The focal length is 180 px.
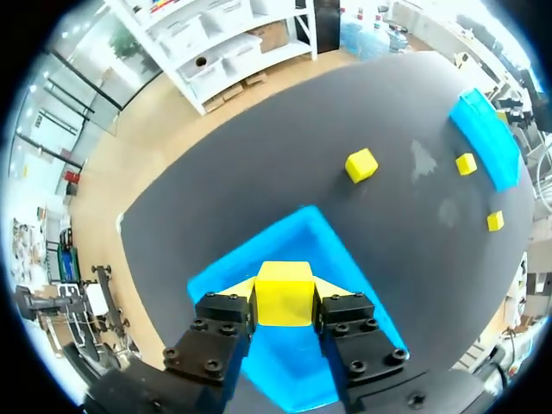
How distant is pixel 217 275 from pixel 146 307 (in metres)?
0.25

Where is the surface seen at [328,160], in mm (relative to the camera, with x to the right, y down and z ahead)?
(64, -72, 252)

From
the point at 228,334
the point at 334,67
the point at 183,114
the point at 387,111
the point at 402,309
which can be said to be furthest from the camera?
the point at 183,114

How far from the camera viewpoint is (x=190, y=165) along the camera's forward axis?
0.938 ft

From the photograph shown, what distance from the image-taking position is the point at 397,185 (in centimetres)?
23.0

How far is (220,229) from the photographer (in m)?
0.25

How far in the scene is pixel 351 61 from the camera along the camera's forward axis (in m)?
1.17

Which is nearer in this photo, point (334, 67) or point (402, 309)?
point (402, 309)

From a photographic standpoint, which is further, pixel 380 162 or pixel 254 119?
pixel 254 119

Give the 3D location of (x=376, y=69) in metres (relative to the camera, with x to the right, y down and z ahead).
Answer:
(0.210, -0.323, 0.279)

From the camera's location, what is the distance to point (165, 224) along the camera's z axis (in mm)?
271

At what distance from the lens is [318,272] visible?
223 millimetres

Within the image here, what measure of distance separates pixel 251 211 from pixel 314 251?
102 millimetres

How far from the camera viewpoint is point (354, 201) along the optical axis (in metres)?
0.23

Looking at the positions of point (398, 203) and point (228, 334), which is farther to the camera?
point (398, 203)

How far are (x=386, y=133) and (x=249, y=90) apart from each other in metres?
1.36

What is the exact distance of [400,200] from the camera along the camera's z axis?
22.5 centimetres

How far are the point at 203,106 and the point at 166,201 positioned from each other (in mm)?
1295

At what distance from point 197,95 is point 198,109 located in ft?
0.39

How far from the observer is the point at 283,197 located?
0.821 ft

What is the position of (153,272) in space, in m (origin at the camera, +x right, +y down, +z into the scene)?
(-0.242, 0.113, 0.256)

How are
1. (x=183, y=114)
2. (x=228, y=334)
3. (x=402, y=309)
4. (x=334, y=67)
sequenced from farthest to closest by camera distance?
(x=183, y=114) > (x=334, y=67) > (x=402, y=309) > (x=228, y=334)

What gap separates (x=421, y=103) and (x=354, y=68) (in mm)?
164
